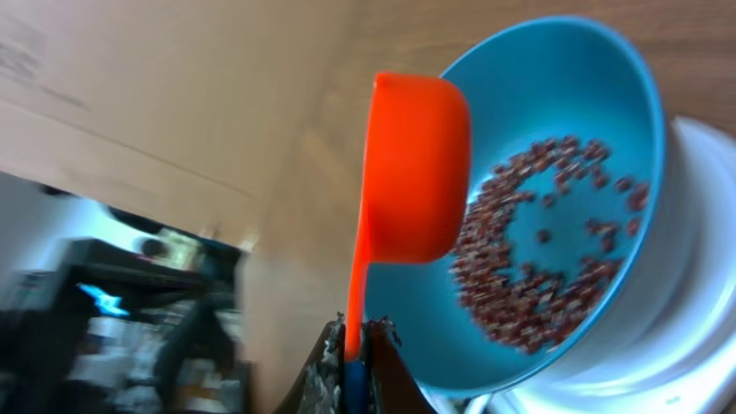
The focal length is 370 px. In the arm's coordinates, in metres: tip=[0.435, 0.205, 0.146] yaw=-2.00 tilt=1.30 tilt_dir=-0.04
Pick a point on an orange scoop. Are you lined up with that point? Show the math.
Orange scoop: pixel (418, 142)
Spot straight below the gripper: (507, 377)
Offset right in the picture ≈ 0.034 m (measured in the arm's xy plane; from this camera angle, the point appears left of the landing spot)
Offset up in the picture ≈ 0.040 m
Picture right, in the arm's axes = (cos(yaw), sin(yaw)) = (cos(-2.00), sin(-2.00)) = (-0.416, -0.909)
Picture up, in the arm's axes = (-sin(yaw), cos(yaw)) = (0.909, -0.416)
Move = offset right × picture right + offset up × picture up = 0.034 × (-0.416, -0.909) + 0.040 × (0.909, -0.416) = (0.022, -0.048) m
Goal = tip + move = (0.435, 0.205) + (0.022, -0.048) = (0.457, 0.157) m
Distance to move = √(0.022² + (-0.048)²) = 0.053 m
Lined up (within 0.02 m)? 0.053 ≥ 0.02, so no
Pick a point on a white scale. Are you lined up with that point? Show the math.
White scale: pixel (671, 375)
Spot straight below the gripper: (507, 377)
Offset right in the picture ≈ 0.023 m
Offset up in the picture ≈ 0.006 m
Picture right, in the arm's axes = (cos(yaw), sin(yaw)) = (cos(-2.00), sin(-2.00)) = (-0.416, -0.909)
Picture up, in the arm's axes = (-sin(yaw), cos(yaw)) = (0.909, -0.416)
Move = offset right × picture right + offset up × picture up = 0.023 × (-0.416, -0.909) + 0.006 × (0.909, -0.416) = (-0.004, -0.023) m
Goal = tip + move = (0.435, 0.205) + (-0.004, -0.023) = (0.431, 0.182) m
Distance to move = √((-0.004)² + (-0.023)²) = 0.023 m
Lined up (within 0.02 m)? 0.023 ≥ 0.02, so no
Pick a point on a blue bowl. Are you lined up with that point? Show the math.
Blue bowl: pixel (553, 81)
Spot straight below the gripper: (507, 377)
Offset right in the picture ≈ 0.047 m
Offset up in the picture ≈ 0.131 m
Picture right, in the arm's axes = (cos(yaw), sin(yaw)) = (cos(-2.00), sin(-2.00)) = (-0.416, -0.909)
Picture up, in the arm's axes = (-sin(yaw), cos(yaw)) = (0.909, -0.416)
Move = offset right × picture right + offset up × picture up = 0.047 × (-0.416, -0.909) + 0.131 × (0.909, -0.416) = (0.100, -0.097) m
Goal = tip + move = (0.435, 0.205) + (0.100, -0.097) = (0.535, 0.108) m
Distance to move = √(0.100² + (-0.097)²) = 0.139 m
Lined up (within 0.02 m)? 0.139 ≥ 0.02, so no
